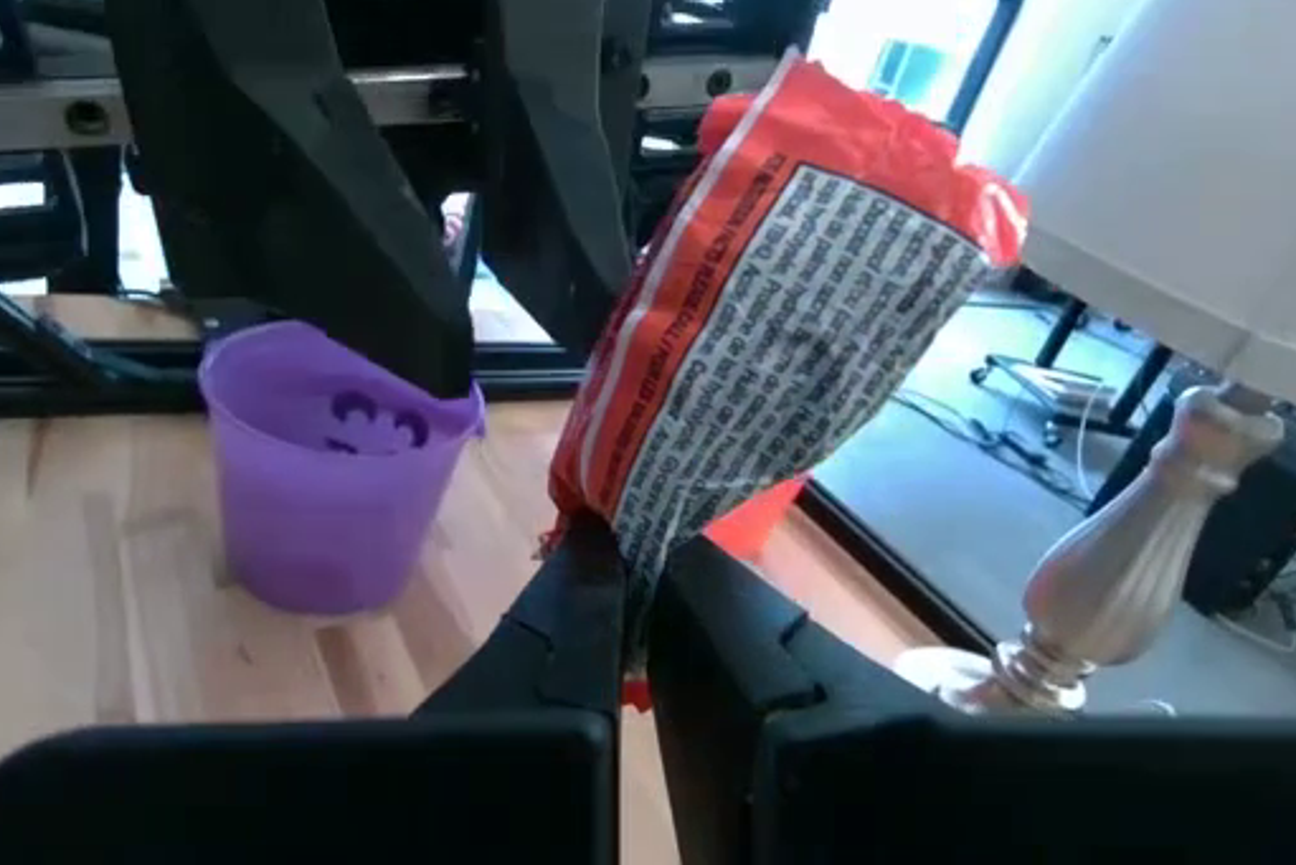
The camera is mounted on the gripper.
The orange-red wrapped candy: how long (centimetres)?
5.0 centimeters.
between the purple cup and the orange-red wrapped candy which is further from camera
The purple cup.
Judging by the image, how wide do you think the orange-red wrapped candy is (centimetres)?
3.1 centimeters.
